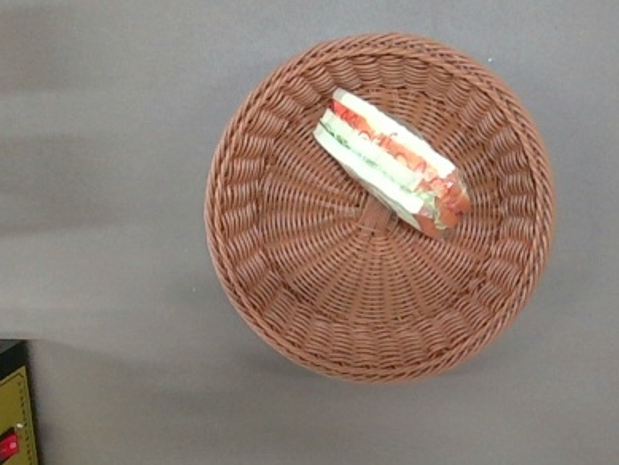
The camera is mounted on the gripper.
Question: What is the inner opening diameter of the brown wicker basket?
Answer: Approx. 27 cm.

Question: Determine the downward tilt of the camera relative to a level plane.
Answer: Approx. 80°.

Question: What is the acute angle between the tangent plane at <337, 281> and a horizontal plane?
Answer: Approx. 1°.

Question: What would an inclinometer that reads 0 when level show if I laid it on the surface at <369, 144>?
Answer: Approx. 49°.

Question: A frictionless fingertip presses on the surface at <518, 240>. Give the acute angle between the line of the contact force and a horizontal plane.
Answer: Approx. 29°.

